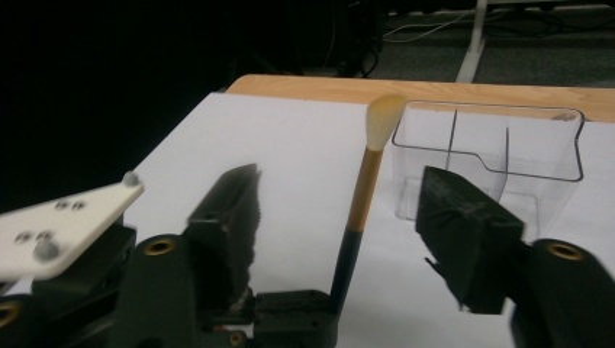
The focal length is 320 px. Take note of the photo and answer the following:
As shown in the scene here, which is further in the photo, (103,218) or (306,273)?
(306,273)

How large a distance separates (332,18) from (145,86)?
2.716 ft

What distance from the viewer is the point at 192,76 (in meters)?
1.36

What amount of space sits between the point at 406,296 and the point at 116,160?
1.19 meters

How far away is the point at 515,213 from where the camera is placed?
253 mm

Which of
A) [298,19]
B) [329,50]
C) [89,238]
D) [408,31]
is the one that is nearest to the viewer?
[89,238]

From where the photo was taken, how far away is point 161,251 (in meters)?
0.07

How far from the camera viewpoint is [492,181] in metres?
0.24

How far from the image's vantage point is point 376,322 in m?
0.26

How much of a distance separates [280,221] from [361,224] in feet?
0.76

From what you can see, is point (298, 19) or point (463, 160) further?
point (298, 19)

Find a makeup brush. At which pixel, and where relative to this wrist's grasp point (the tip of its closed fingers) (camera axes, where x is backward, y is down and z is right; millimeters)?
[363, 190], offset (-9, 0, 13)

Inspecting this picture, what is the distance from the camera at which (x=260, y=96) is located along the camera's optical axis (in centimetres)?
57.7

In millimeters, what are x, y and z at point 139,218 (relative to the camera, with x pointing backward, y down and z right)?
(-398, 57, -212)

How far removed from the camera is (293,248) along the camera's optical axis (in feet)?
1.06

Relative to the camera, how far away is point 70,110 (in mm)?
967

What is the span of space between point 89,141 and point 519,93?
3.893 ft

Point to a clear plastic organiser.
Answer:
(499, 145)

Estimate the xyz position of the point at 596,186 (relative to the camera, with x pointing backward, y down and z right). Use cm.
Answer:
(-29.6, 1.2, 27.4)
